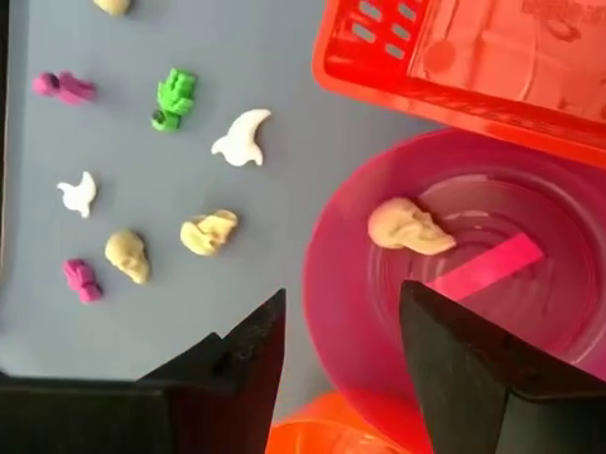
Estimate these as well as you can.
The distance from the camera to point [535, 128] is 12cm.
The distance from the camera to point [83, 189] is 27cm.
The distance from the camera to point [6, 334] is 37cm.
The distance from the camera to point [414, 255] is 18cm.
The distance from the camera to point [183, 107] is 22cm.
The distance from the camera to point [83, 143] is 27cm.
